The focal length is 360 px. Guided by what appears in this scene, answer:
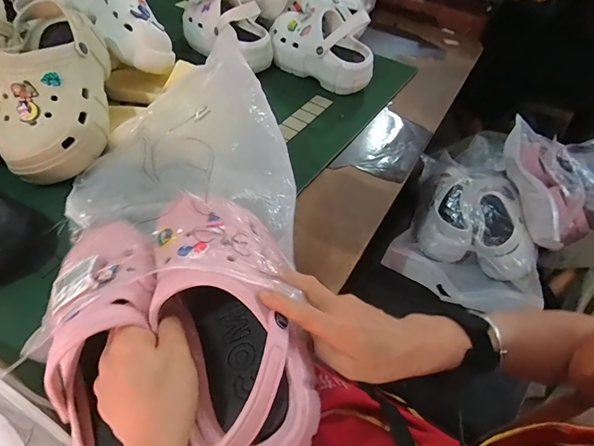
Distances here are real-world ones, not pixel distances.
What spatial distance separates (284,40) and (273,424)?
27.59 inches

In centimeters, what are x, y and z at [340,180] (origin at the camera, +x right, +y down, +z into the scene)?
(6.9, -6.8, 57.5)

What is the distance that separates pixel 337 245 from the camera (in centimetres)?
50.6

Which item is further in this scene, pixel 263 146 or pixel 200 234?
pixel 263 146

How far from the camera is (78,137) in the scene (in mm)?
486

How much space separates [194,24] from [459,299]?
79.9 cm

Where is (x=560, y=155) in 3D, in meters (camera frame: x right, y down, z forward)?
(0.560, -0.143, 0.770)

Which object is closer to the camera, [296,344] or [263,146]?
[296,344]

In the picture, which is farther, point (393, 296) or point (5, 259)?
point (393, 296)

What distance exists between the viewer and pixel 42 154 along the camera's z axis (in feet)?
1.53

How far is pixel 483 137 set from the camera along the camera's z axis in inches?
46.85

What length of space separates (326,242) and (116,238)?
10.50 inches

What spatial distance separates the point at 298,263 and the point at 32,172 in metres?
0.37

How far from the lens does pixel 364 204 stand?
553 millimetres

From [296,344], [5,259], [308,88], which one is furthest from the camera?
[308,88]

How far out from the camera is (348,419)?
1.642ft

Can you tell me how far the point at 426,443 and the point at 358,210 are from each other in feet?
1.01

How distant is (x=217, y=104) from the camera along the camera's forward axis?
449 millimetres

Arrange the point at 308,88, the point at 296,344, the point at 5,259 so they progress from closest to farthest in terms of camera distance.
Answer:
the point at 296,344, the point at 5,259, the point at 308,88

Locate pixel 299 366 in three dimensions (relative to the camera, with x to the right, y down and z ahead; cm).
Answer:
(0.2, 11.1, 28.6)

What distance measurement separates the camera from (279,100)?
0.76 m

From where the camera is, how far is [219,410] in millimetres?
285

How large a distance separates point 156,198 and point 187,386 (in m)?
0.20
